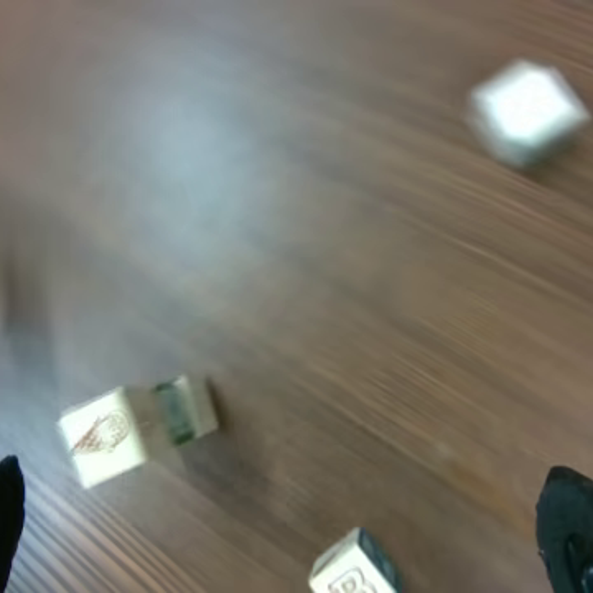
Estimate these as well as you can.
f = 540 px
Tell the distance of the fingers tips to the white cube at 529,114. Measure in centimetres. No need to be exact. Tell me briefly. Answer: The separation between the fingertips and the white cube at 529,114 measures 22 centimetres.
